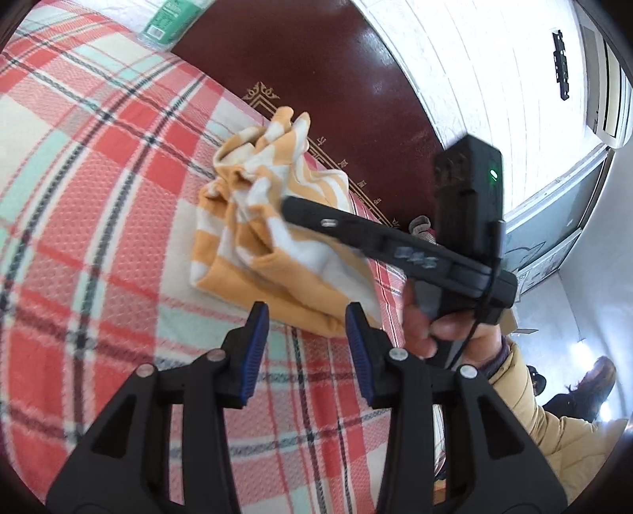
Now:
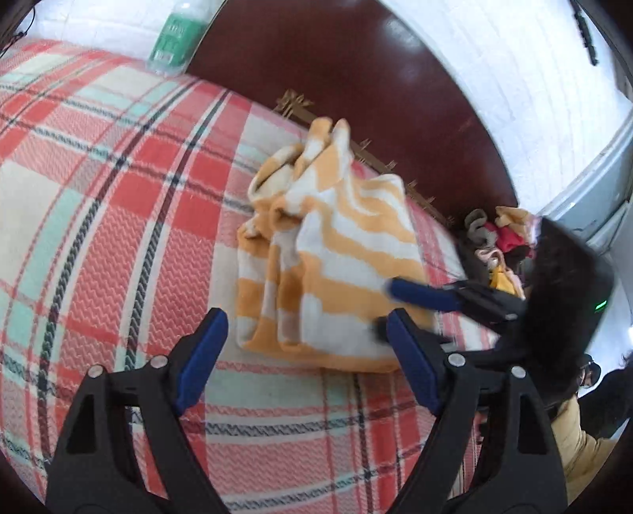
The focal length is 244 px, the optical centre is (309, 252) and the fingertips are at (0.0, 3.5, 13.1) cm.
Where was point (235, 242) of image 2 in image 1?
[196, 200]
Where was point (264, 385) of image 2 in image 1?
[210, 328]
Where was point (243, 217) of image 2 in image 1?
[205, 181]
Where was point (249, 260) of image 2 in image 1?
[206, 216]
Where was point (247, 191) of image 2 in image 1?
[211, 160]
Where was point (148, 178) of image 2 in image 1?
[128, 134]
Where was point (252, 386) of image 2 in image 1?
[199, 327]
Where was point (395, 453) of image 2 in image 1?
[336, 420]
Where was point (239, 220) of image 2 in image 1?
[202, 183]
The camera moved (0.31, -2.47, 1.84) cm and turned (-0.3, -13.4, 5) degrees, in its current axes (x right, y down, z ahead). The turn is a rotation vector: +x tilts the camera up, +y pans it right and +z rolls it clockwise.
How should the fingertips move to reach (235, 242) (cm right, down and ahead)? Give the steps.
Same point in image 1: (196, 200)
Lens distortion: too large to triangulate
Depth by eye ≈ 15.1 cm
Right of the camera ≈ -4.8 cm
Down from the camera ≈ -0.7 cm
Offset = (right, down, depth) - fingertips = (-4.8, -0.7, 15.1) - (0.0, 3.5, 13.1) = (-4.8, -4.2, 2.0) cm
Between the fingers? no
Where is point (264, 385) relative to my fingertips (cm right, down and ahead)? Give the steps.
Same point in image 1: (210, 328)
Lens distortion: too large to triangulate
Depth by eye ≈ 11.5 cm
Right of the camera ≈ -2.4 cm
Down from the camera ≈ 7.1 cm
Offset = (right, down, depth) - fingertips = (-2.4, 7.1, 11.5) - (0.0, 3.5, 13.1) = (-2.4, 3.6, -1.6) cm
Between the fingers? no
